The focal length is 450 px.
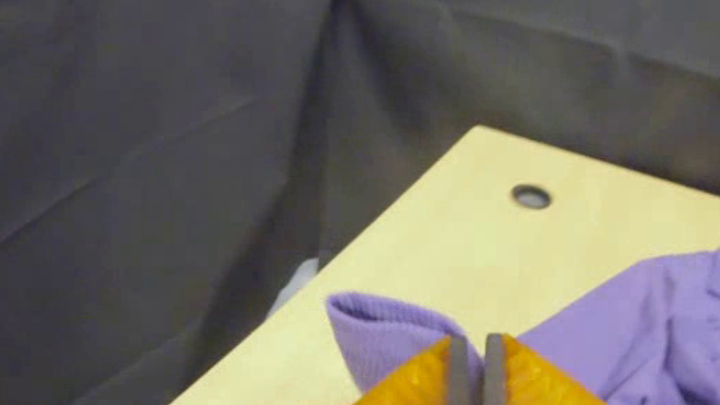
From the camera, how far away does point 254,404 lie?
1.035ft

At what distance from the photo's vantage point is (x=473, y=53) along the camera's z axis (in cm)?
74.1

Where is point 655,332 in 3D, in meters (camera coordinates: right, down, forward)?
(0.247, 0.140, 0.312)

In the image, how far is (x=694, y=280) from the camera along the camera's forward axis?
1.183 ft

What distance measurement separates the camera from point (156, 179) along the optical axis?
2.598ft

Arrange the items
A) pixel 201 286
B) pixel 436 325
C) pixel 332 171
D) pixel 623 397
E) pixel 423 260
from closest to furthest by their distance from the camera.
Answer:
pixel 436 325
pixel 623 397
pixel 423 260
pixel 201 286
pixel 332 171

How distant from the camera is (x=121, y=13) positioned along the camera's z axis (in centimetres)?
59.5

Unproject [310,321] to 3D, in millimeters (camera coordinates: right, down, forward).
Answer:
(-49, 121, 390)

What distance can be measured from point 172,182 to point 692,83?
3.054 feet

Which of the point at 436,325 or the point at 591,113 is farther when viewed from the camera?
the point at 591,113

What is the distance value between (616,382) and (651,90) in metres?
0.50

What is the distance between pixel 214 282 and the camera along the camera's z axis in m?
1.00

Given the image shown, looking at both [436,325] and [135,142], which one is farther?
[135,142]

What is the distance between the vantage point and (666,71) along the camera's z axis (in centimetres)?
50.9

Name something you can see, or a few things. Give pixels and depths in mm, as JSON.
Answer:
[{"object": "cuff", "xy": [384, 333], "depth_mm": 147}]

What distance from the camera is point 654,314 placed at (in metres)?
0.33

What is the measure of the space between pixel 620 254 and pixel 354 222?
2.919ft

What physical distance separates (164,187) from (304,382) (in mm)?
617
